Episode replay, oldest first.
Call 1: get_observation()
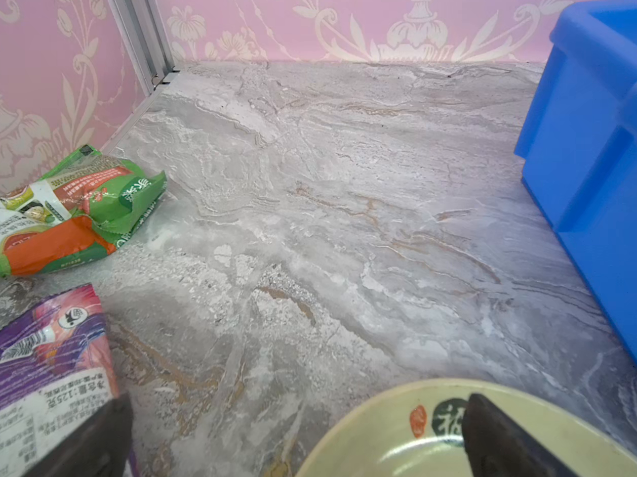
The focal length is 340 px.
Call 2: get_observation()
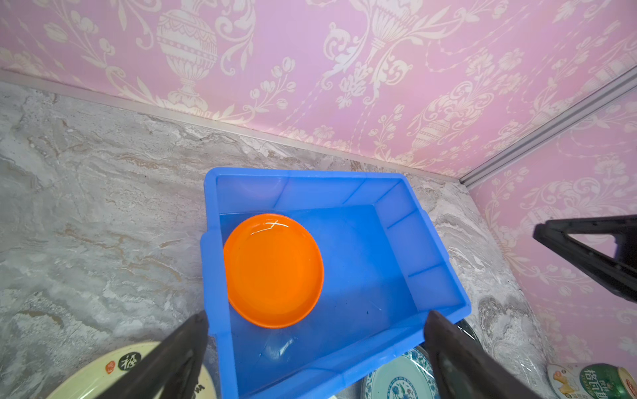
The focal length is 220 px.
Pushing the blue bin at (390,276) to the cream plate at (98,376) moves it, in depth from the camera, closer
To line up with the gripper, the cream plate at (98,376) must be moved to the right in this image.
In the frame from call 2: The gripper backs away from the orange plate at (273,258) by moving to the right.
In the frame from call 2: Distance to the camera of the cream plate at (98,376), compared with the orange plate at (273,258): closer.
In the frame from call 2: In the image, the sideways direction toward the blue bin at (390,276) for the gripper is right.
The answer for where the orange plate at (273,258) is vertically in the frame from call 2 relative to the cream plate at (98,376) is up.
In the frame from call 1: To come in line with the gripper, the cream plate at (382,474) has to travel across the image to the left.
